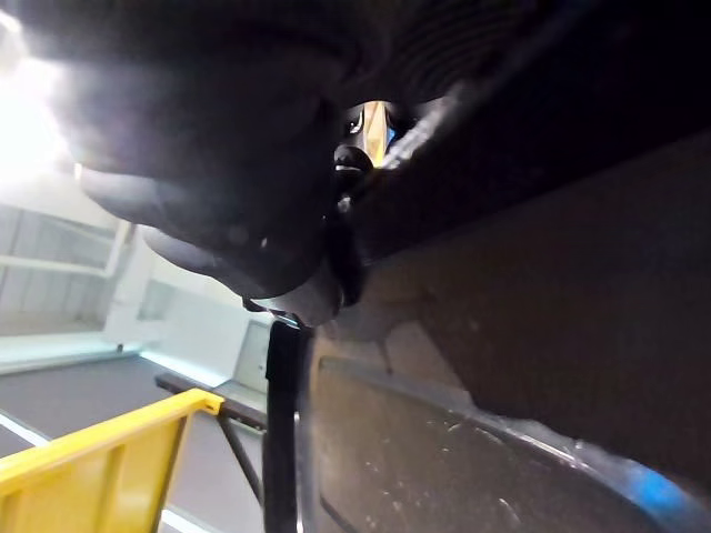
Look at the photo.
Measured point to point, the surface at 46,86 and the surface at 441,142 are 0.061 m apart.
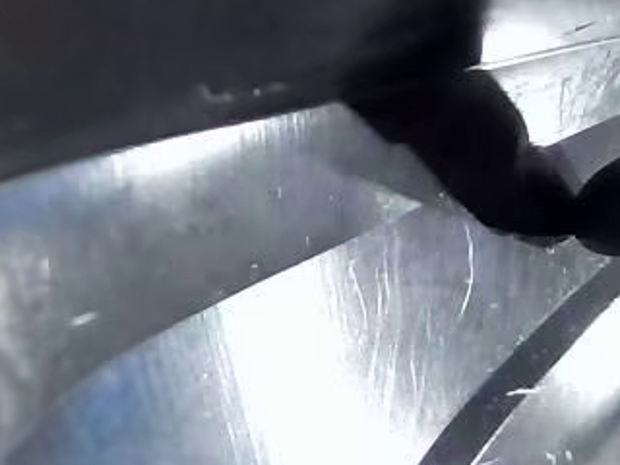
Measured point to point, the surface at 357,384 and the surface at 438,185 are 0.035 m apart.
